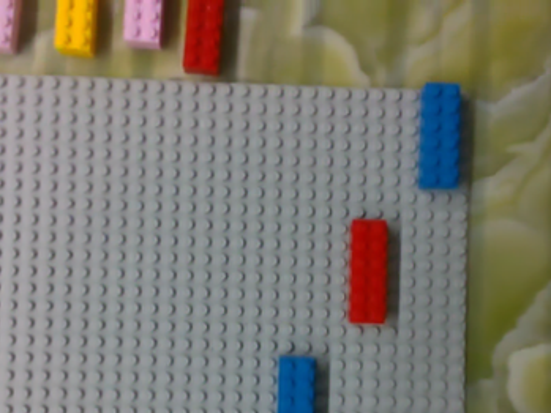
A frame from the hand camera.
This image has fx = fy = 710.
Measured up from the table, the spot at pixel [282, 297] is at 0.0 centimeters.
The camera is 33.1 centimeters above the table.
